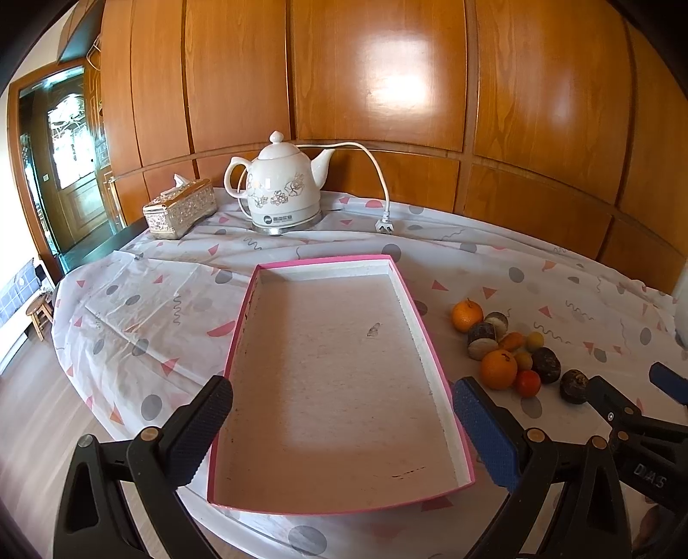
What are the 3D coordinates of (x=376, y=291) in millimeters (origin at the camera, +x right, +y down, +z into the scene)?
(46, -11, 343)

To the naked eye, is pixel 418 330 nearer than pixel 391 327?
Yes

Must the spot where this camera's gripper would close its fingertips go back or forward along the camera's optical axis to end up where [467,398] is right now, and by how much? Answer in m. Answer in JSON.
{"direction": "back", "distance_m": 0.037}

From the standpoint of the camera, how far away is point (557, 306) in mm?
328

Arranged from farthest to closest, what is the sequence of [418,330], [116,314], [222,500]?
[116,314] > [418,330] > [222,500]

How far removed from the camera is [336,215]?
0.551 meters

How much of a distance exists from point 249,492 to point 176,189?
647 millimetres

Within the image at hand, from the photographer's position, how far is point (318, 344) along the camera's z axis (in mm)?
276

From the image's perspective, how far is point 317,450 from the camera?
0.616ft

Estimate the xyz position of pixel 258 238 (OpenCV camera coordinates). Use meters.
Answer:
(-0.154, -0.114, 0.463)

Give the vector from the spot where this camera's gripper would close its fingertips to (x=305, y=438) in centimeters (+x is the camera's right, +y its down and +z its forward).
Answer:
(-2.9, 8.0, 6.6)

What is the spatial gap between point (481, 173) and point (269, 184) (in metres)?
0.417

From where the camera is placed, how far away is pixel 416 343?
0.270 m

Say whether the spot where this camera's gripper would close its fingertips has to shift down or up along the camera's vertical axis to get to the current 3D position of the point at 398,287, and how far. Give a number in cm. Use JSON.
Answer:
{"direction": "up", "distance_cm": 5.0}

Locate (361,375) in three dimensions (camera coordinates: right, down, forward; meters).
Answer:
(0.019, 0.072, 0.245)

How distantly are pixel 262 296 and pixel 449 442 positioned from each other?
0.279 m

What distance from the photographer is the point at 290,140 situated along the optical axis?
0.542 meters

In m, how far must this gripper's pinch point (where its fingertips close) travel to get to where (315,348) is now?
0.145

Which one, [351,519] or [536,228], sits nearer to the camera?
[351,519]

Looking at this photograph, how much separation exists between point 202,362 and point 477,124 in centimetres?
59.1

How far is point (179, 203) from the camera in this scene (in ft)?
1.645

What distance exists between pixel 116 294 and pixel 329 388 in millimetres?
450

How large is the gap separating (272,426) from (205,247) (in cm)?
40.3

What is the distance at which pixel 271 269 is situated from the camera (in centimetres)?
35.7

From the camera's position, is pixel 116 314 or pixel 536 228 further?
pixel 536 228

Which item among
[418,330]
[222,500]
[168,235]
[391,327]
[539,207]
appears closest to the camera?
[222,500]

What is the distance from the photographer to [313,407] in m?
0.220
